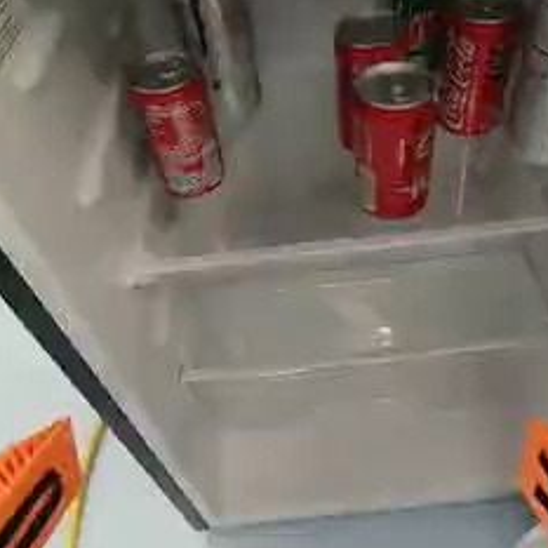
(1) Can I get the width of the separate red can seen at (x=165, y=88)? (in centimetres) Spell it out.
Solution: five centimetres
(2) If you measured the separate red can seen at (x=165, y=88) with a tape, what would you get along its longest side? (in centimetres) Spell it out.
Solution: eleven centimetres
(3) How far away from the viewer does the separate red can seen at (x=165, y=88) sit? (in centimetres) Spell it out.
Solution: forty centimetres
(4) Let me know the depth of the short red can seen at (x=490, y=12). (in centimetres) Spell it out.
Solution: forty-three centimetres
